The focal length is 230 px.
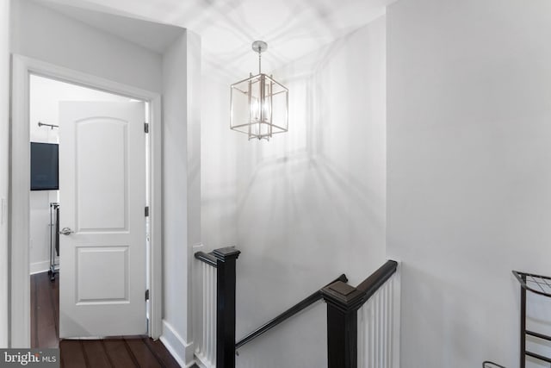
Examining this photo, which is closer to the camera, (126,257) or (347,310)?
(347,310)

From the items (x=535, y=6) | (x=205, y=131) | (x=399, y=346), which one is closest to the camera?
(x=535, y=6)

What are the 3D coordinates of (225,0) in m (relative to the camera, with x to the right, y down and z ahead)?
(-0.34, -1.24, 1.55)

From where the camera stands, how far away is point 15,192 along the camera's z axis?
58.2 inches

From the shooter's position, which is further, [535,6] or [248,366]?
[248,366]

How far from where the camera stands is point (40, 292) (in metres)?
2.87

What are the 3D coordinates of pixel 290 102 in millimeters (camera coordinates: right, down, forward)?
(154, -837, 2342)

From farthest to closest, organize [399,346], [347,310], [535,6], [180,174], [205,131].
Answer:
1. [205,131]
2. [180,174]
3. [399,346]
4. [535,6]
5. [347,310]

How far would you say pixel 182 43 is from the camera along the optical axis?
191 cm

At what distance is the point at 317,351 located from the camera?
2078 mm

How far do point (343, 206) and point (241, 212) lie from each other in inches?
50.6

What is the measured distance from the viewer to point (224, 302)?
1.61 metres

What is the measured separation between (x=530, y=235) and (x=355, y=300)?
962 mm

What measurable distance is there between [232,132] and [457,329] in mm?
2601

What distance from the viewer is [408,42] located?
1.51 m

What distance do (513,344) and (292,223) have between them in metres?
1.61

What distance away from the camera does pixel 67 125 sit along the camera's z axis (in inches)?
83.1

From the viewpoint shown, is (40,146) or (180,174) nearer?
(180,174)

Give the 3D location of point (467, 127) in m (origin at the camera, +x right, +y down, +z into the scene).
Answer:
(1.08, -0.32, 1.29)

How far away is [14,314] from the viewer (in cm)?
146

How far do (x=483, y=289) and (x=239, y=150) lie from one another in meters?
2.38

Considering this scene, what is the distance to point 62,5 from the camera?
1.60m

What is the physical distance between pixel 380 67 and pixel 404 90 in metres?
0.31
